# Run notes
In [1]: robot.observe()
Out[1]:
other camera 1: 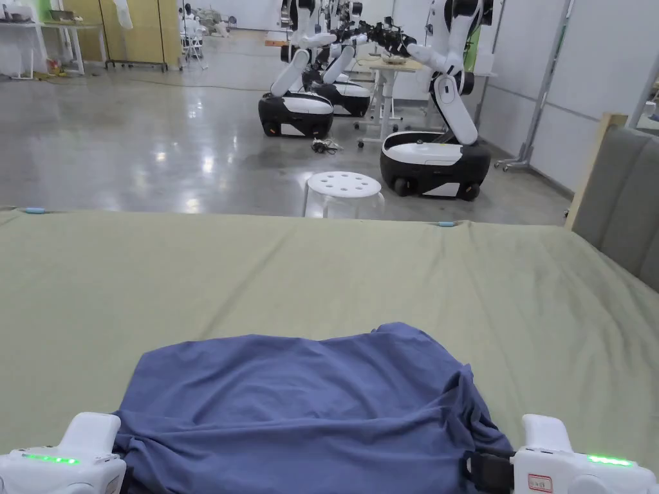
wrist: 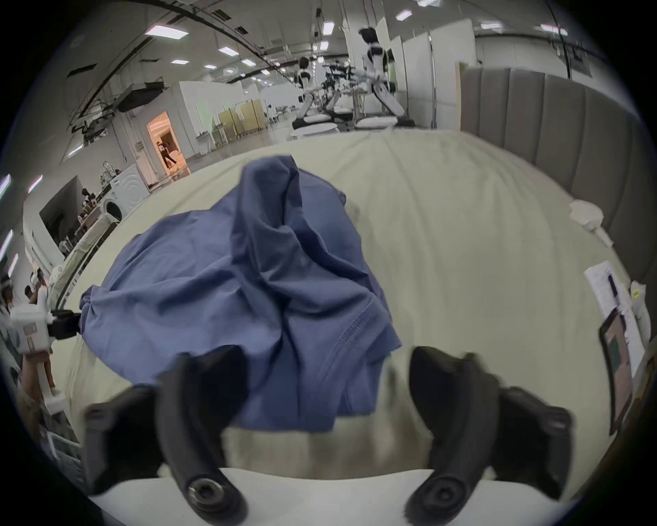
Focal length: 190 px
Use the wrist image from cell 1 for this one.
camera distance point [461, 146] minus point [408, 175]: 13cm.
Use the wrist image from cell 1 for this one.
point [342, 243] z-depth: 21cm.
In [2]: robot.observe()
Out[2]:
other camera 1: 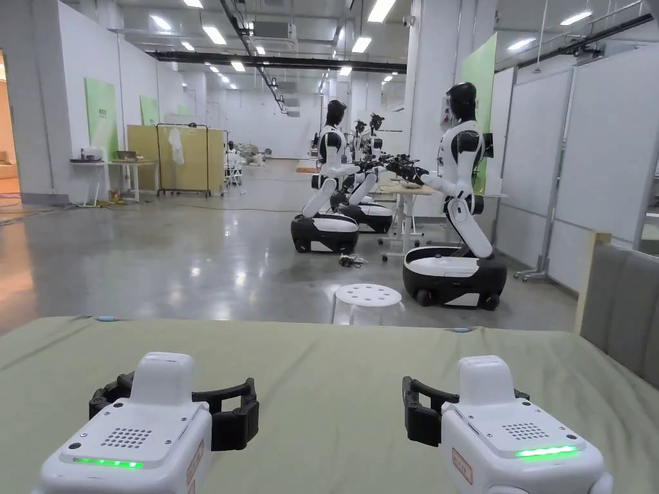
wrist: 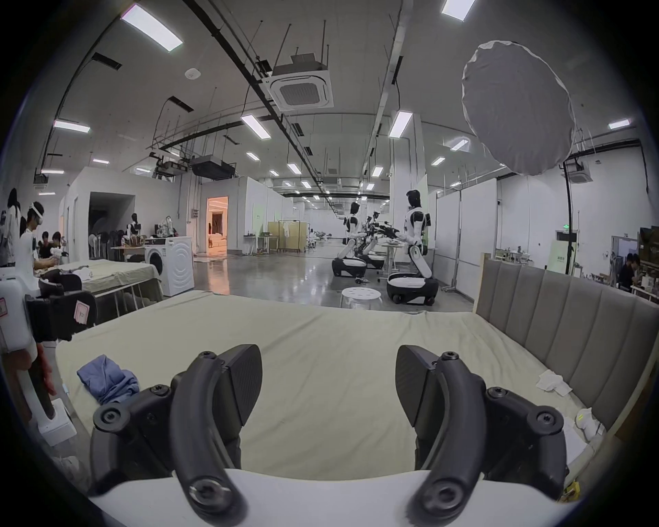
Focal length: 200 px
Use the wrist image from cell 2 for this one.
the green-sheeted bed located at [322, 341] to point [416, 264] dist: 218cm.
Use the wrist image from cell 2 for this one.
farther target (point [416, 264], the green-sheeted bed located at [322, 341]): Point [416, 264].
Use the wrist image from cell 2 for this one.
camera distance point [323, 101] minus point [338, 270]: -131cm.
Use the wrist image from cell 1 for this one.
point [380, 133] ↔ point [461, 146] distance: 31cm.
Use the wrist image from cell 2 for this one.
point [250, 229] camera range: 705cm.
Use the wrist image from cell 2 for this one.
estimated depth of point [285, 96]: 245cm.
